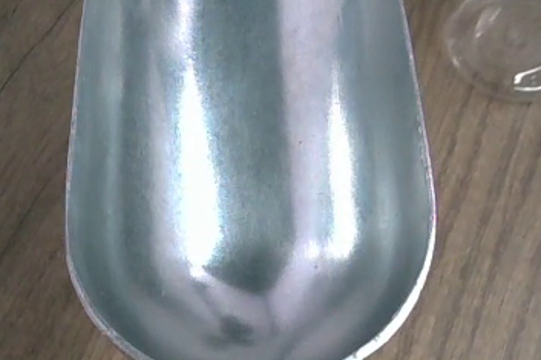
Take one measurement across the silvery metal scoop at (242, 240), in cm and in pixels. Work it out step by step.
Actual size ≈ 5.8 cm
Endpoints: (67, 252), (433, 228)
Apparent size = sqrt((433 - 67)^2 + (252 - 228)^2) = 367 px
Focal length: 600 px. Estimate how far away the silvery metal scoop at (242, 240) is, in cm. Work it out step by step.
Distance from the camera = focal length * actual size / apparent size = 600 * 5.8 / 367 = 9.5 cm
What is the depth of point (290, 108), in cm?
10.8
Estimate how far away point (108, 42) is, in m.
0.11
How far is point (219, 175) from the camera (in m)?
0.11
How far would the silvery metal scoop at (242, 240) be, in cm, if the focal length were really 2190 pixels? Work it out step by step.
Distance from the camera = focal length * actual size / apparent size = 2190 * 5.8 / 367 = 34.6 cm
